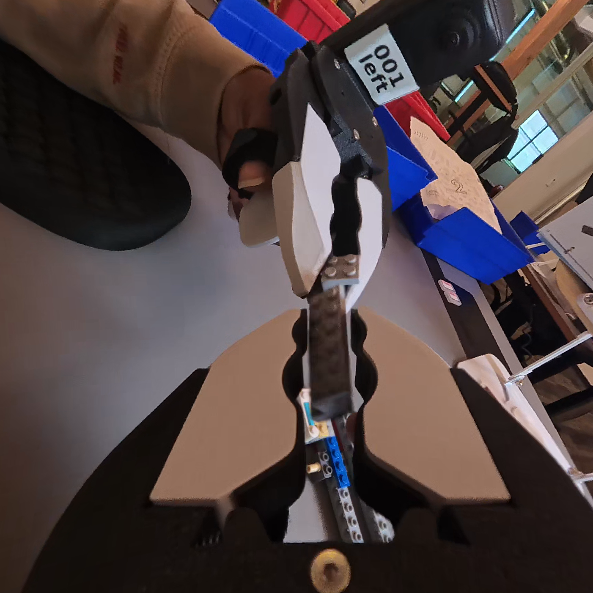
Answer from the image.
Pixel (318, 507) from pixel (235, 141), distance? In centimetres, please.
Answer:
About 21.3 centimetres, straight-line.
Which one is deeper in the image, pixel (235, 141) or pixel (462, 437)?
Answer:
Pixel (235, 141), by depth.
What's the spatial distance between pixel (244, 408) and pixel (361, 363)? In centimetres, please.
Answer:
roughly 3.6 centimetres
